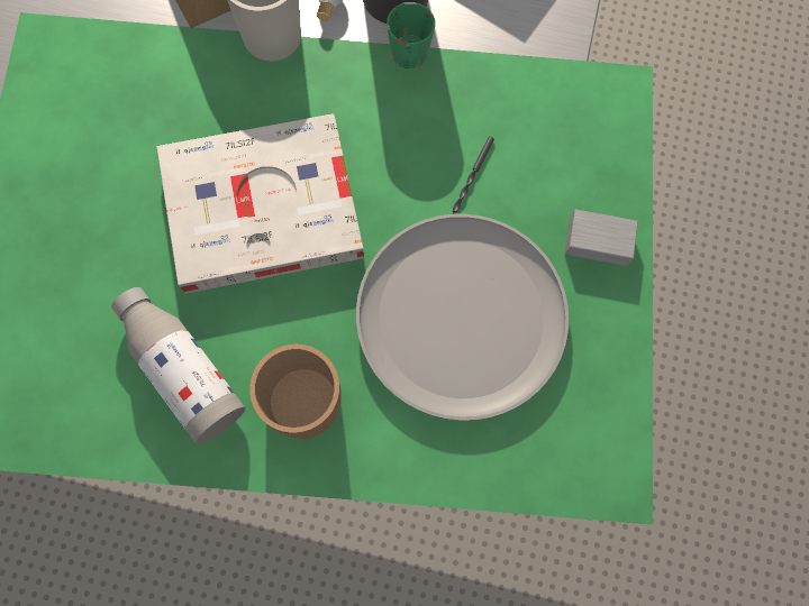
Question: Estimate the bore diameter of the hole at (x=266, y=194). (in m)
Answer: 0.054

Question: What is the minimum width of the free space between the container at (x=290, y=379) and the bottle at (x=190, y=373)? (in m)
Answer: 0.013

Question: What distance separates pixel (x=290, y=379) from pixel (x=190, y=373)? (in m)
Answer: 0.089

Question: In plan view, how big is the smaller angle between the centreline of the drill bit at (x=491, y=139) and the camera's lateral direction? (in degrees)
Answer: 64

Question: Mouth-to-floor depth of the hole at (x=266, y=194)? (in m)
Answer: 0.004

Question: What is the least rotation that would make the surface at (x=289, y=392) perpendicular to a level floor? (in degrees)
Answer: 90

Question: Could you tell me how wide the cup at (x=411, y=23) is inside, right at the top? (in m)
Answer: 0.041

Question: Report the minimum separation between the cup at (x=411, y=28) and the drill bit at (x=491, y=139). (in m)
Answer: 0.100

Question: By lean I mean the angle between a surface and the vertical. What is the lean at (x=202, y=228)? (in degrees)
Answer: 90

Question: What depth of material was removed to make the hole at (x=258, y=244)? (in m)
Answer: 0.004

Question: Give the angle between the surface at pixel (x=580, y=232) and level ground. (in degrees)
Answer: 0

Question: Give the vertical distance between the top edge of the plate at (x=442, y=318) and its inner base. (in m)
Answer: 0.012

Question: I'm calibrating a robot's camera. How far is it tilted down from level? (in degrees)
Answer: 75

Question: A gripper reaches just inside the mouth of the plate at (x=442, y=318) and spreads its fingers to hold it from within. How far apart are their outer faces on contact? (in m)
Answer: 0.182

